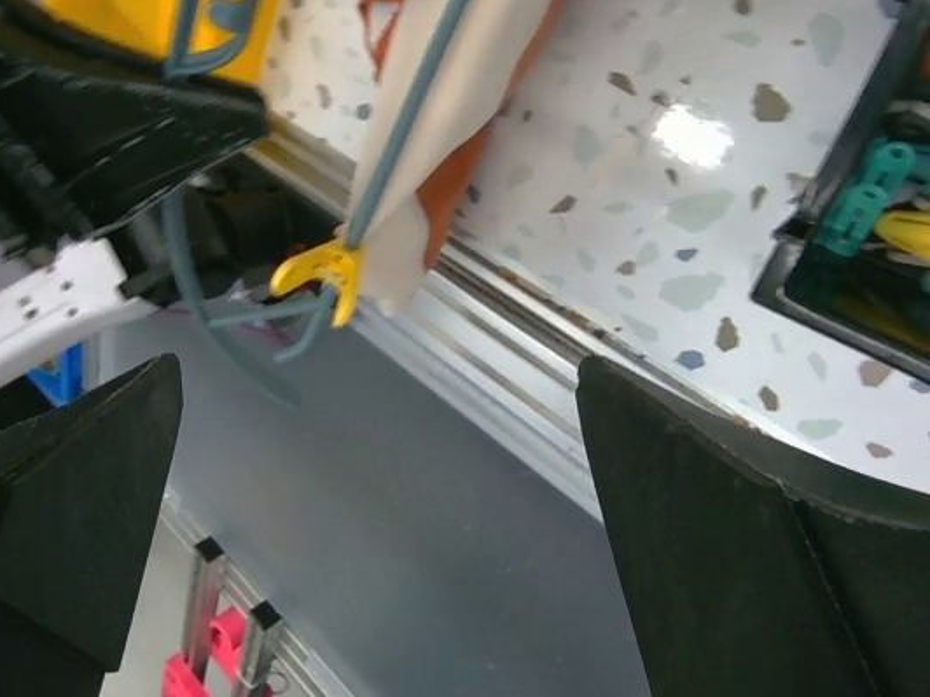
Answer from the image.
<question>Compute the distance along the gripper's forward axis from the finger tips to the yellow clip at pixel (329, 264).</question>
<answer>0.111 meters from the fingertips.</answer>
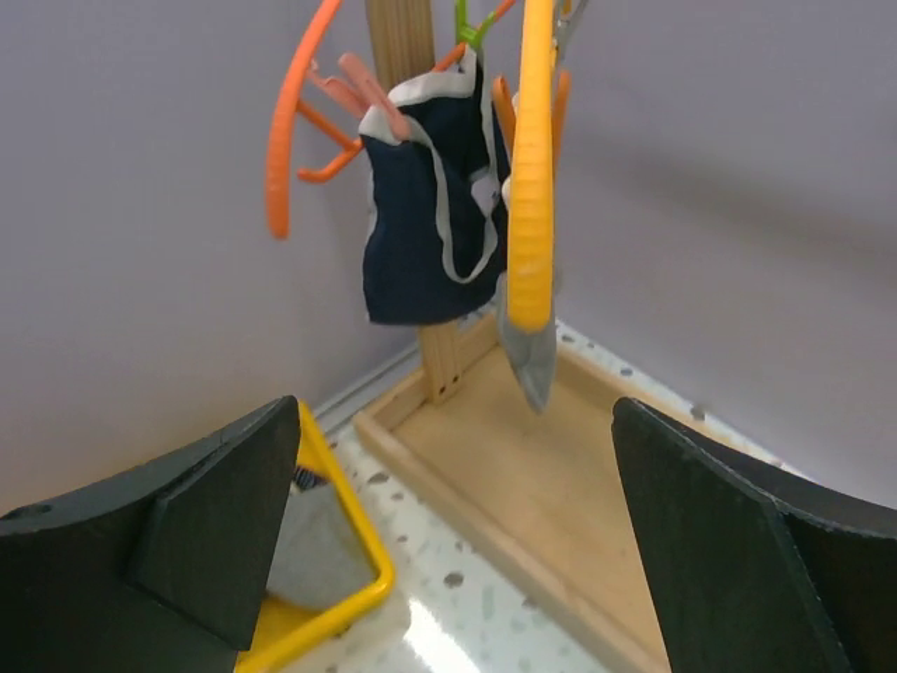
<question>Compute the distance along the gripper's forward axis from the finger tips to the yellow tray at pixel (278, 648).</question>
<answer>0.012 meters from the fingertips.</answer>
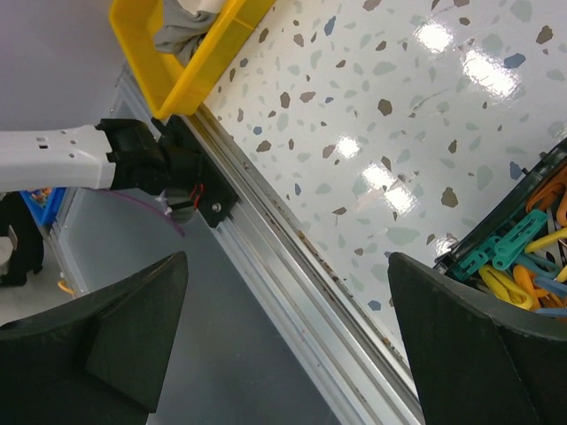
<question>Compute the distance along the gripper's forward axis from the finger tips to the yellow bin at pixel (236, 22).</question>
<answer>0.386 meters from the fingertips.</answer>
